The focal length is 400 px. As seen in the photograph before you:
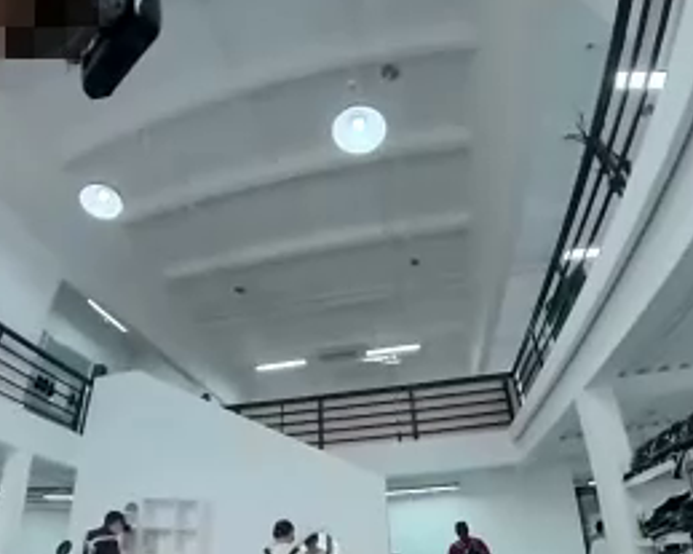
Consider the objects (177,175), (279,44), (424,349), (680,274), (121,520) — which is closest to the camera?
(680,274)

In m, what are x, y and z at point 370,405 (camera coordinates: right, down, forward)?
(0.385, 2.000, 6.094)

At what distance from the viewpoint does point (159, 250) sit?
23.719 feet

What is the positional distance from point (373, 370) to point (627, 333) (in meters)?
7.784

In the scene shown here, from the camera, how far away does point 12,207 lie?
191.58 inches

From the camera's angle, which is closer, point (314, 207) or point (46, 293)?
point (46, 293)

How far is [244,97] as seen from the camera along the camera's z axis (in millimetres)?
5304

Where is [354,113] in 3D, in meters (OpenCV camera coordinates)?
(0.079, -1.629, 4.056)

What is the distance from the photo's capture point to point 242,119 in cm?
553.7

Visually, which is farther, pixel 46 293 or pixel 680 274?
pixel 46 293

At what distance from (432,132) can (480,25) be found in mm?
1617

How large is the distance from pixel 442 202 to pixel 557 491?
5.190m

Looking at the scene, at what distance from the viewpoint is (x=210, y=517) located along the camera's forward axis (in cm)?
368.1

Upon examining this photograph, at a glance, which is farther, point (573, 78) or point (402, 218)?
point (402, 218)

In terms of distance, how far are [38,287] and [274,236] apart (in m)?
3.866

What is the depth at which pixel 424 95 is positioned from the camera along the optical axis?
5432 mm

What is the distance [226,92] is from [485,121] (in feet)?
11.101

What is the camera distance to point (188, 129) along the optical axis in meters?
5.543

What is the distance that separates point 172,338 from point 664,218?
26.903 feet

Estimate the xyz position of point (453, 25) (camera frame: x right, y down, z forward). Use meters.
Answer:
(1.262, -3.099, 4.699)

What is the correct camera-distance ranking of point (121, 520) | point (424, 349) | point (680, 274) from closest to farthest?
point (680, 274) < point (121, 520) < point (424, 349)

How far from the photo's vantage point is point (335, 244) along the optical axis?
7252mm

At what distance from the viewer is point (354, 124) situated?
414.9cm
